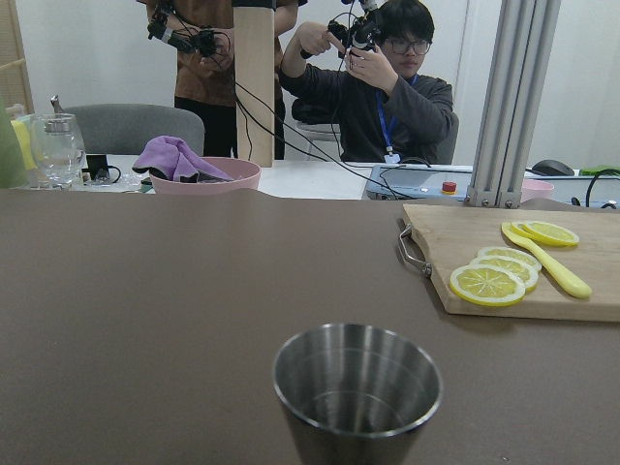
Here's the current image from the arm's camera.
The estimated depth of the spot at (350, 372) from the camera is 5.9 in.
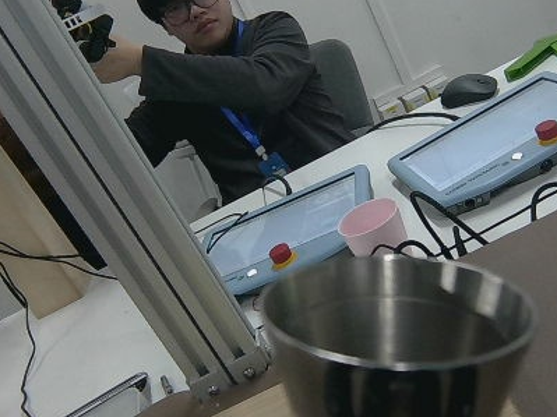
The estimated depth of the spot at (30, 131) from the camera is 18.1 in.
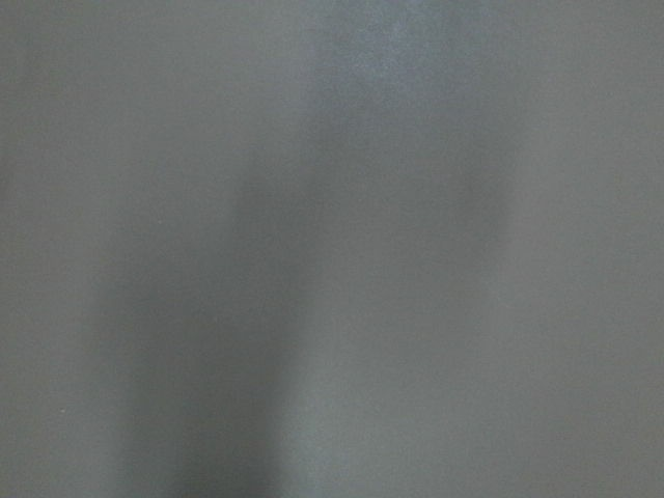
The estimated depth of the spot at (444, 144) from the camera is 11.8 in.
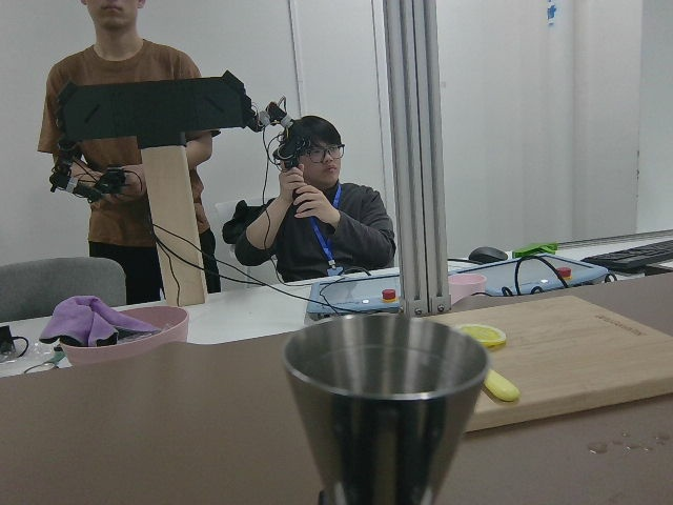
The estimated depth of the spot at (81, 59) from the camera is 61.5 in.
